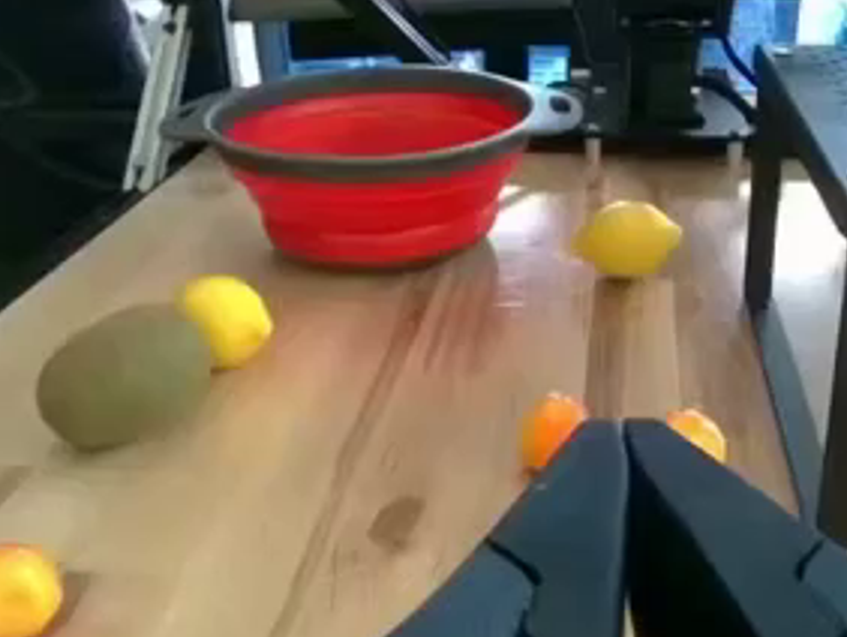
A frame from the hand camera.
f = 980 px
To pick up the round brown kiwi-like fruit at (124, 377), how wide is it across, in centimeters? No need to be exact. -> 7
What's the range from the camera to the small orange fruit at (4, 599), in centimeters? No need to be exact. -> 30
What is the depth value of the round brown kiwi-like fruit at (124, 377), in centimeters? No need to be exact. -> 39
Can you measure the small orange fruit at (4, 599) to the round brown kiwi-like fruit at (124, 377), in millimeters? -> 110
